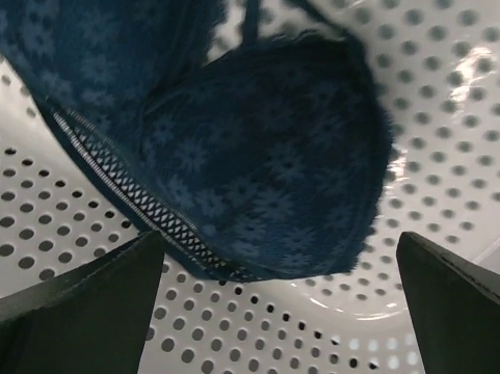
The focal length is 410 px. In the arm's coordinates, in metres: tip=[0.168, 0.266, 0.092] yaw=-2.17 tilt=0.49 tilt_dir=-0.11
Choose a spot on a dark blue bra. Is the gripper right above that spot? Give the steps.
Dark blue bra: at (258, 169)
Where the gripper would land: (304, 176)
Offset right in the picture ≈ -0.021 m
Offset up in the picture ≈ 0.004 m
Picture right, in the arm's axes = (cos(yaw), sin(yaw)) = (cos(-2.17), sin(-2.17)) = (-0.564, -0.826)
Picture up, in the arm's axes = (-sin(yaw), cos(yaw)) = (0.826, -0.564)
Move = offset right · picture right + offset up · picture up = -0.021 · (-0.564, -0.826) + 0.004 · (0.826, -0.564) = (0.015, 0.015) m
Goal = tip + move = (0.168, 0.266) + (0.015, 0.015) = (0.183, 0.281) m
Distance to move = √(0.015² + 0.015²) = 0.021 m
Lined up (within 0.02 m)? 0.021 ≥ 0.02, so no
